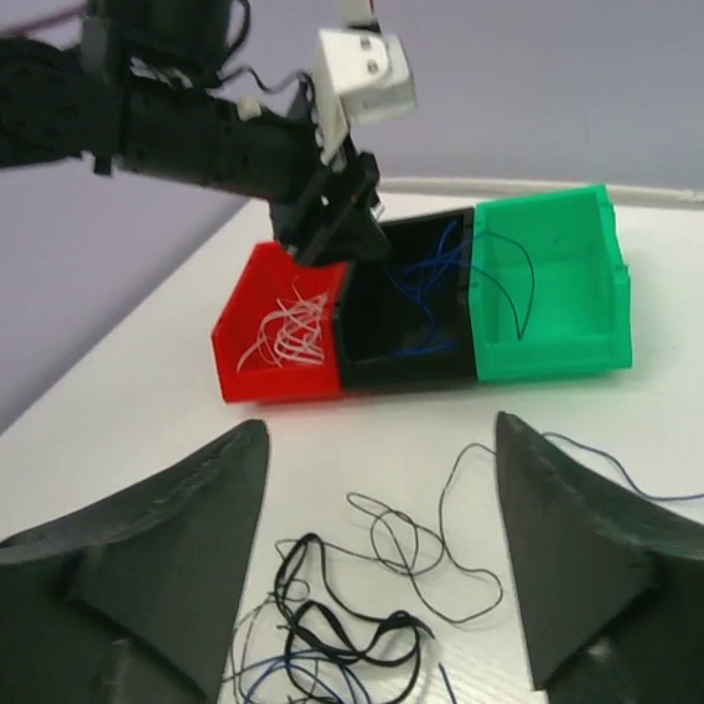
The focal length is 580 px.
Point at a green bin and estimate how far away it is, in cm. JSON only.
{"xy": [562, 228], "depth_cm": 55.2}
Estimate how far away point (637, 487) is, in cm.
39.8
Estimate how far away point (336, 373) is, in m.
0.500
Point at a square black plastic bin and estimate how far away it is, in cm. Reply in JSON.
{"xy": [415, 360], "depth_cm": 48.2}
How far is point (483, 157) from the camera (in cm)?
73.9
